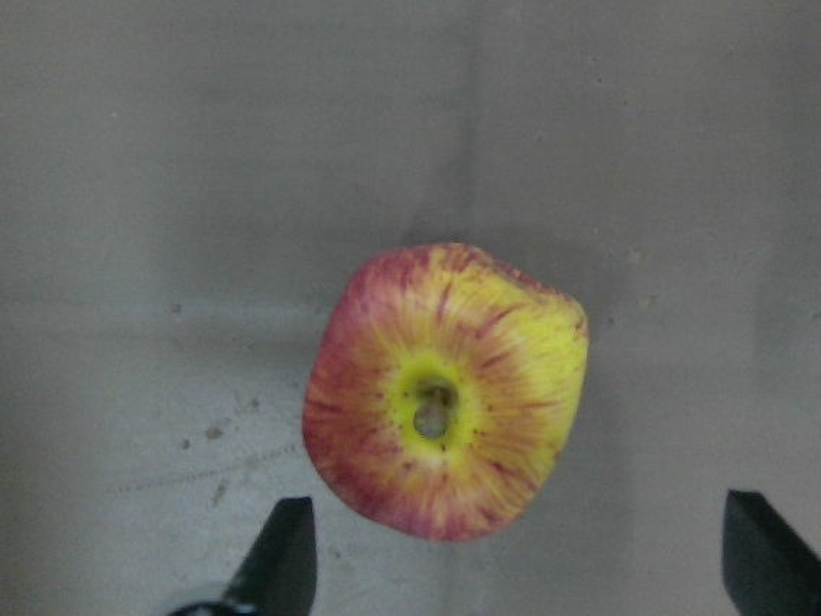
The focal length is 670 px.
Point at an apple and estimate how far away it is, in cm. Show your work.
Location: (448, 373)
Opposite edges: (389, 525), (495, 259)
Size in pixels = √((495 − 389)² + (525 − 259)²) = 286 px
Actual size ≈ 6.1 cm
Depth = focal length × actual size ÷ size in pixels = 670 × 6.1 ÷ 286 = 14.3 cm
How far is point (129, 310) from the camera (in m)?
0.201
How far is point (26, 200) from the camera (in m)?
0.199
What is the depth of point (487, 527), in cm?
14.0
